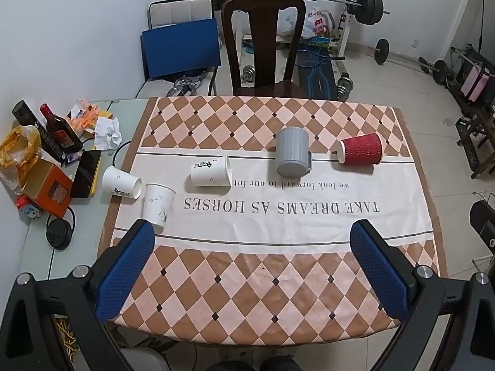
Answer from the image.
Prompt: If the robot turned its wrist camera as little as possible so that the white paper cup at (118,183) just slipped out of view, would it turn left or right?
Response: Right.

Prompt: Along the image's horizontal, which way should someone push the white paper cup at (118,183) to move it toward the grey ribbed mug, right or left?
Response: Right.

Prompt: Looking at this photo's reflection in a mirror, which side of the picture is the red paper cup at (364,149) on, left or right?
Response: Left.

